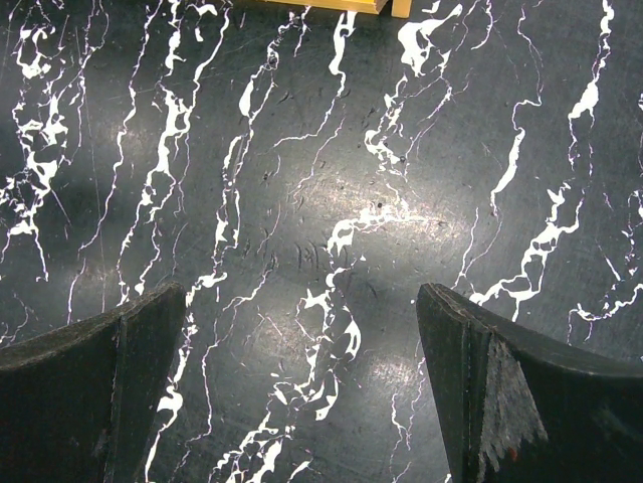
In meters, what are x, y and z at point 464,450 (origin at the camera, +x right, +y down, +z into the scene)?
(0.037, 0.053, 0.102)

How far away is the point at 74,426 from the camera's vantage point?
0.082 meters

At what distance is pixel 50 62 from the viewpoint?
1.035 ft

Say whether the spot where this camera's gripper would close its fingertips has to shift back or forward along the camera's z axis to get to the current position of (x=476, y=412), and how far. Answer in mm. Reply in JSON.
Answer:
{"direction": "back", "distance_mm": 55}

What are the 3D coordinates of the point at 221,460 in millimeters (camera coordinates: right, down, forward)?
(-77, 164, 300)

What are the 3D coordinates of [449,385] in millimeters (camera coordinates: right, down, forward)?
(36, 40, 112)

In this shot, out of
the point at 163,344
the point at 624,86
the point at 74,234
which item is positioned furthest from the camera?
the point at 74,234

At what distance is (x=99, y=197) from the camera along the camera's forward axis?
0.311 metres

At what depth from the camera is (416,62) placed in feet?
0.936

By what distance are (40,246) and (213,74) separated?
19.5 cm

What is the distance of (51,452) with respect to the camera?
75mm

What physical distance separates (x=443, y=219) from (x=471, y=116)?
0.077m

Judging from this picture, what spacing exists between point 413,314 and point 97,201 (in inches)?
10.20

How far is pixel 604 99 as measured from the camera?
271 millimetres

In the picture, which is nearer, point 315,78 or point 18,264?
point 315,78

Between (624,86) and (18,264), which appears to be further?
(18,264)

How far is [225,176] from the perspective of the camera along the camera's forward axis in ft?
0.984

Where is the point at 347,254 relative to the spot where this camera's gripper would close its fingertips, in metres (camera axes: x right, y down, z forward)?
(0.026, -0.010, 0.141)

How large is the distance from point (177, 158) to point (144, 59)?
0.273ft

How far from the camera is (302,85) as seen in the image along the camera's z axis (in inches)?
11.57

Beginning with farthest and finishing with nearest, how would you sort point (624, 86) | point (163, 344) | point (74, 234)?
point (74, 234) > point (624, 86) > point (163, 344)

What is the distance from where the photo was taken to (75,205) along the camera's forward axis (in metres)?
0.313

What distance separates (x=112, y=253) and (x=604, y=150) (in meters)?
0.371

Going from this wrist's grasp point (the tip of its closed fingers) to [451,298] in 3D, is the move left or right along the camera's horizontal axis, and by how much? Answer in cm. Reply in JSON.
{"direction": "right", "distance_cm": 4.8}

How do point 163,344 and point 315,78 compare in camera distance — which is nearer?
point 163,344

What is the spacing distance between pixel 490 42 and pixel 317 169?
0.501 feet

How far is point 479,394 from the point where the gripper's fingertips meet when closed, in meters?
0.075
